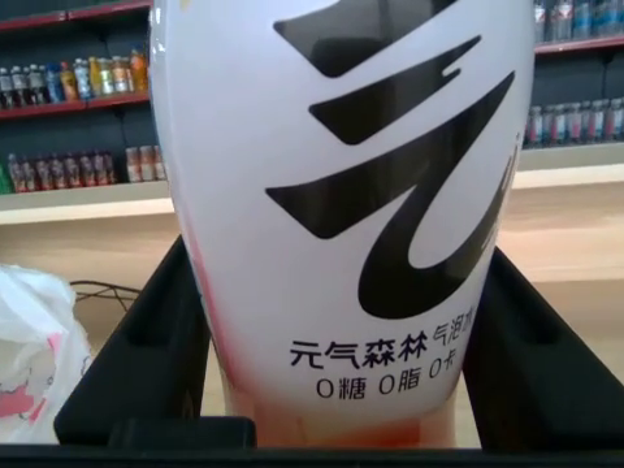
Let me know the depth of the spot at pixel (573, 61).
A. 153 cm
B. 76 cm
A. 153 cm
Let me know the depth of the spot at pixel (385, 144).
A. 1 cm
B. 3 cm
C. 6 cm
C. 6 cm
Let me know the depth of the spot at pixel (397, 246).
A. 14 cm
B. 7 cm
B. 7 cm
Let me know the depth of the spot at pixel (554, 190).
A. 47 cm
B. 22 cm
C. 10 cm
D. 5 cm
A. 47 cm
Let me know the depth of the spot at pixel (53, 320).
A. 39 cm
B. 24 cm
A. 39 cm
